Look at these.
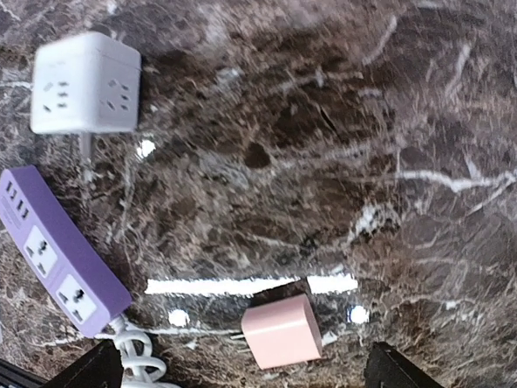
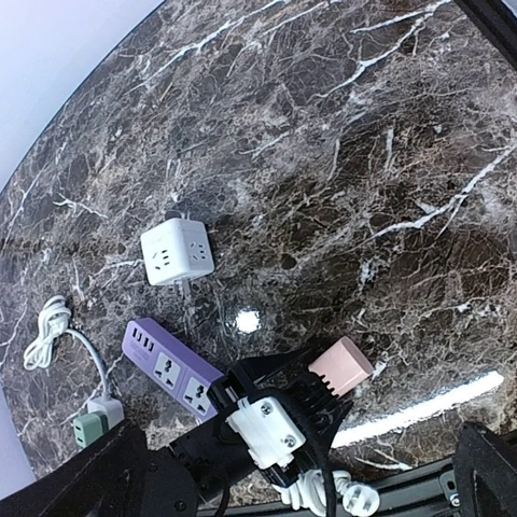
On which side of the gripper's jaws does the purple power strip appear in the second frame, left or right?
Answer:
left
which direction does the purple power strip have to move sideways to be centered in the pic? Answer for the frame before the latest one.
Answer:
right
